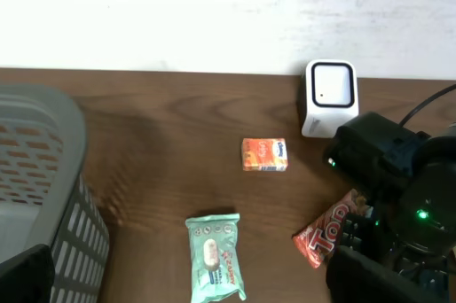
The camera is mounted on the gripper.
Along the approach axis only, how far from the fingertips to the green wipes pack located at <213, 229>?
About 269mm

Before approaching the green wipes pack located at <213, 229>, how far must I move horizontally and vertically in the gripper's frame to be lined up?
38mm to the right / 211mm down

